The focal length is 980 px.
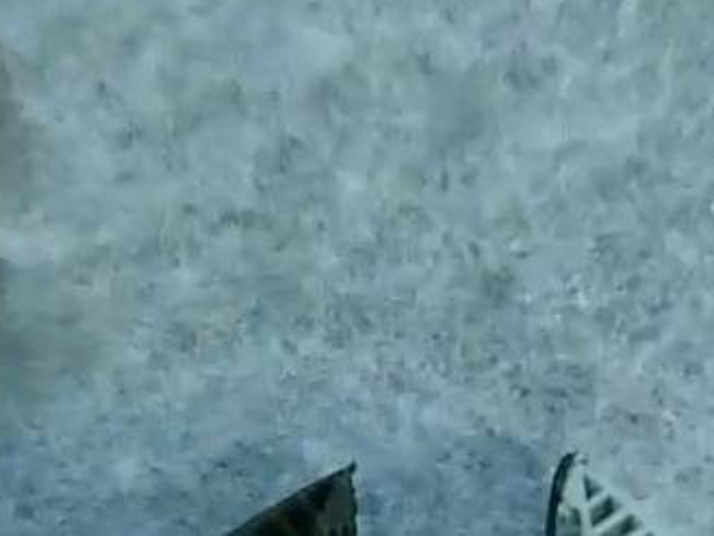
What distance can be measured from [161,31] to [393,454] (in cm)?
9.1

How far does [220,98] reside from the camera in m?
0.19

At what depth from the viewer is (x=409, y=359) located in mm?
167

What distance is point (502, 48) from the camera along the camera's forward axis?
17.3 cm

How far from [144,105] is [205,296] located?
0.04 m

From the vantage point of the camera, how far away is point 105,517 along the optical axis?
17.8 cm

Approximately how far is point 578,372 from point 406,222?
0.04m

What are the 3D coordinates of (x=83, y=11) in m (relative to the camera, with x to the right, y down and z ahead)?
(-0.052, -0.048, 0.197)

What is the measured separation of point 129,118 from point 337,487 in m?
0.09

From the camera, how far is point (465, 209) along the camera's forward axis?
0.17 m

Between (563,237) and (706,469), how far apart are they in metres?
0.04

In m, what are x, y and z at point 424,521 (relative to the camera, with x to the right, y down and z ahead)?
(0.011, 0.043, 0.161)

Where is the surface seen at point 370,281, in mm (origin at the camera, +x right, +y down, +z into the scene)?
(2, 2, 172)

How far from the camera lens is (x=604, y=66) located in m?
0.17

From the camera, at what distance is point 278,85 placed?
18.3 cm

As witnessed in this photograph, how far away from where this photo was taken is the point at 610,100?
166mm

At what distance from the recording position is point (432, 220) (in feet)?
0.56

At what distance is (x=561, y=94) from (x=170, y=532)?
4.04 inches
